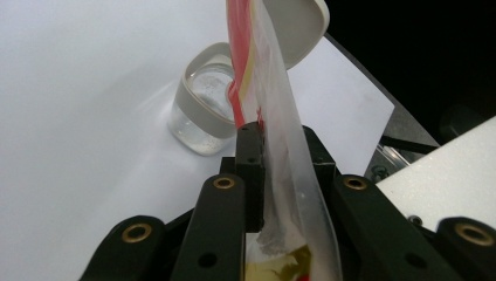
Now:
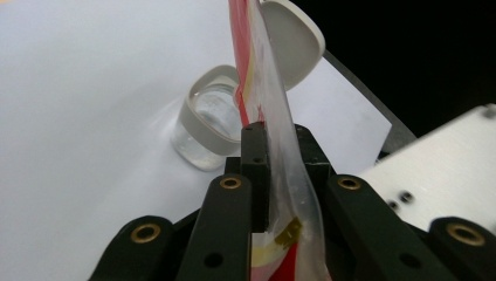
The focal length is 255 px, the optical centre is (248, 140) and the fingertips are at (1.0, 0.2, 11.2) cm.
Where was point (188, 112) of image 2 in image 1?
[185, 94]
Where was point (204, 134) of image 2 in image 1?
[202, 116]
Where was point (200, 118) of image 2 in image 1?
[198, 100]
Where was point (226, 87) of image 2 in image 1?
[224, 67]
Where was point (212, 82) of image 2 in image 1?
[208, 62]
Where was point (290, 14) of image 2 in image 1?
out of view
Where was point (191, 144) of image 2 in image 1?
[189, 128]
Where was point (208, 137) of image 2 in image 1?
[207, 120]
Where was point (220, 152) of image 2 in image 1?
[220, 136]
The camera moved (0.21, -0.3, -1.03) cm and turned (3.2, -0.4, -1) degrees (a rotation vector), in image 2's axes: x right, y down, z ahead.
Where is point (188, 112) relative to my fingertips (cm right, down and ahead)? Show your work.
Same point in image 1: (185, 94)
Lens distortion: small
With the camera's turn undone = (185, 94) rotated by (-3.2, 0.4, 1) degrees = (188, 108)
Disparity in y = 108 - 112 = -4 px, too small to triangulate
Depth by eye: about 22.6 cm
Right of the camera = (x - centre x) * depth / focal length = (188 - 248) * 22.6 / 255 = -5.3 cm
Down from the camera = (y - centre y) * depth / focal length = (112 - 140) * 22.6 / 255 = -2.5 cm
Offset = (right, down, depth) - fingertips = (-5.3, -2.5, 22.6) - (1.0, 0.2, 11.2) = (-6.3, -2.7, 11.4) cm
Would closing now pinch that exact spot? no
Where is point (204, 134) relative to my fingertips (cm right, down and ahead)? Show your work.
Same point in image 1: (202, 116)
Lens distortion: small
With the camera's turn undone = (202, 116) rotated by (-3.2, 0.4, 1) degrees = (204, 130)
Disparity in y = 130 - 134 = -4 px, too small to triangulate
Depth by eye: about 23.2 cm
Right of the camera = (x - centre x) * depth / focal length = (204 - 248) * 23.2 / 255 = -4.0 cm
Down from the camera = (y - centre y) * depth / focal length = (134 - 140) * 23.2 / 255 = -0.5 cm
Offset = (right, down, depth) - fingertips = (-4.0, -0.5, 23.2) - (1.0, 0.2, 11.2) = (-5.0, -0.7, 12.0) cm
Would closing now pinch that exact spot? no
